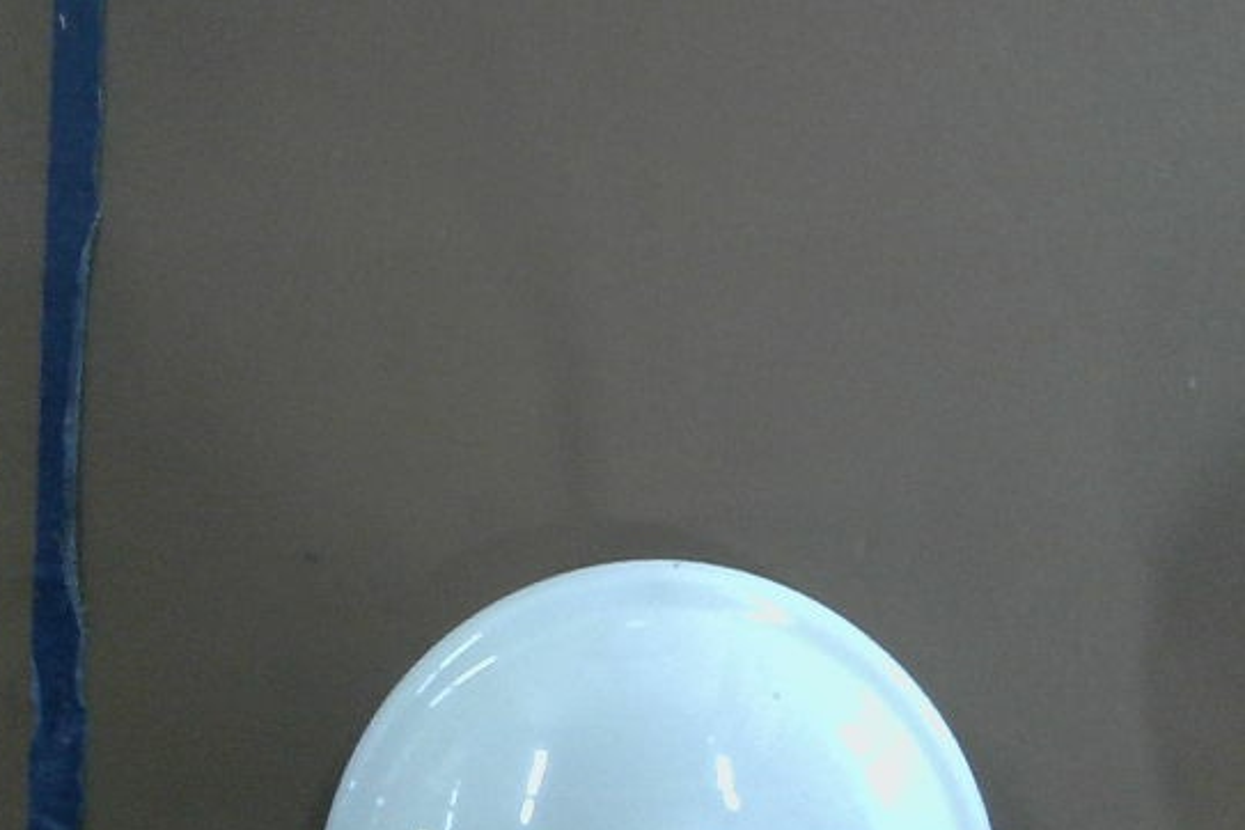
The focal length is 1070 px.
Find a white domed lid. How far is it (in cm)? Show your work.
Pixel: (652, 746)
Endpoints: (358, 746), (957, 746)
Apparent size = 957 - 358 = 599 px
Actual size ≈ 10.1 cm
Distance = focal length * actual size / apparent size = 1070 * 10.1 / 599 = 18.0 cm
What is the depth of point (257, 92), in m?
0.194
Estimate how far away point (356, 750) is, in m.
0.179
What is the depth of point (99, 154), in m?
0.193
